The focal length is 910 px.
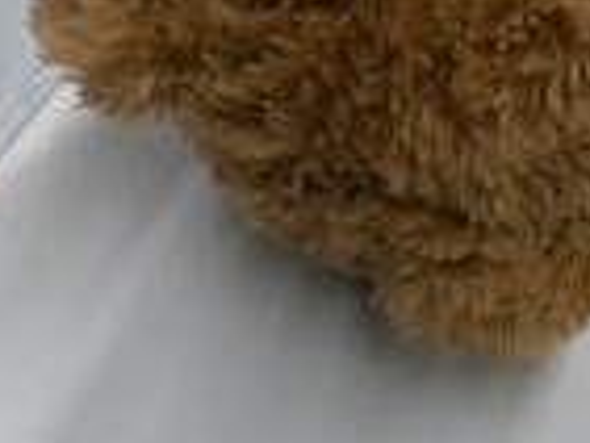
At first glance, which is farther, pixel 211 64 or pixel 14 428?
pixel 14 428

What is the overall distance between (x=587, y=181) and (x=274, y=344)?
95 millimetres

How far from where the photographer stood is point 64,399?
219 millimetres

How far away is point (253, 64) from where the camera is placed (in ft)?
0.548

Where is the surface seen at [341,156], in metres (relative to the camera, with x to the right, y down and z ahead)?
(0.008, -0.012, 0.168)

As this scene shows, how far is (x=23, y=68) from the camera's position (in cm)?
29.1

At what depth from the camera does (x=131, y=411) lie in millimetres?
216

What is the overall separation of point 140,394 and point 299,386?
39 millimetres

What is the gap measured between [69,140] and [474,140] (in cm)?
15.3

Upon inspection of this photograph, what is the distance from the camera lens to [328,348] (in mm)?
224

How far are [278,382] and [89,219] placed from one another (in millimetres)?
75

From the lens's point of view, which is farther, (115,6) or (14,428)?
(14,428)

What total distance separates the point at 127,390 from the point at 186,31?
3.68 inches

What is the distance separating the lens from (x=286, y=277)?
23.7 centimetres

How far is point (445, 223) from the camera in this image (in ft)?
0.554

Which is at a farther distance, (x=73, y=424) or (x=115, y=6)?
(x=73, y=424)

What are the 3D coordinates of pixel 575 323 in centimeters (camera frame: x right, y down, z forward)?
(5.6, 2.1, 18.4)

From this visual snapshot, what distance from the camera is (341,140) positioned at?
16.6 cm

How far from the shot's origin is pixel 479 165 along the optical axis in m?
0.156

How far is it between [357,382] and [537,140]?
8.8 cm

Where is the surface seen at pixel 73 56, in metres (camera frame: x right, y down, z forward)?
(-0.046, -0.034, 0.186)
